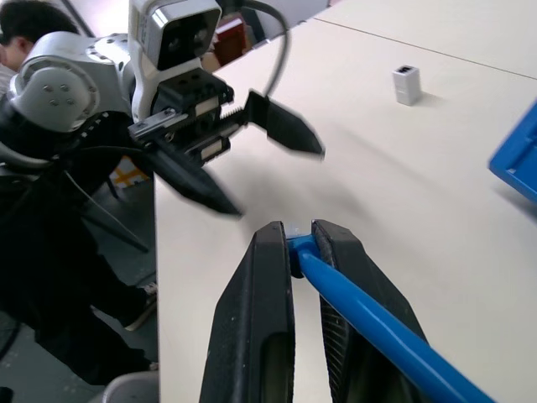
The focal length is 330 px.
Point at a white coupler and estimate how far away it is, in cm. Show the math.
Position in the image: (407, 83)
Endpoints: (404, 66), (409, 105)
Size in the image = sqrt((409 - 404)**2 + (105 - 66)**2) = 39 px
Actual size ~ 3.9 cm
Depth = focal length * actual size / size in the image = 330 * 3.9 / 39 = 33.0 cm
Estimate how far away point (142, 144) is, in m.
0.209
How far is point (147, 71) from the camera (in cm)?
19.7
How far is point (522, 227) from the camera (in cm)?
20.6
